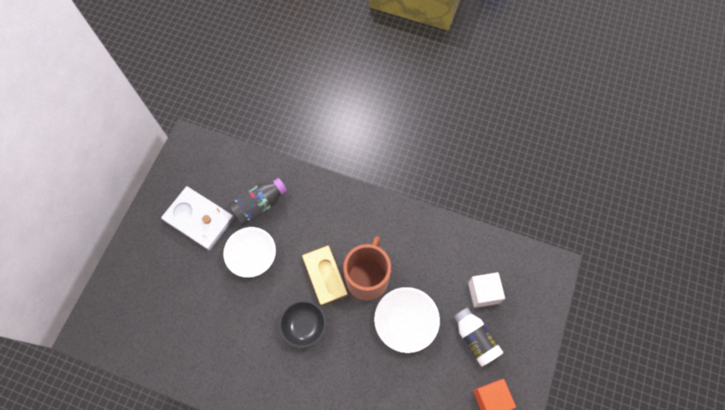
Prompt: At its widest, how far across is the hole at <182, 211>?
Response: Approx. 40 mm

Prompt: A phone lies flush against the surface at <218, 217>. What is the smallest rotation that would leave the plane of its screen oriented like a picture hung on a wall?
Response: Approx. 90°

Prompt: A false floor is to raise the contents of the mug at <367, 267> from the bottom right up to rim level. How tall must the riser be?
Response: Approx. 91 mm

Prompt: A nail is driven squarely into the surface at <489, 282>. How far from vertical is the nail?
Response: Approx. 0°

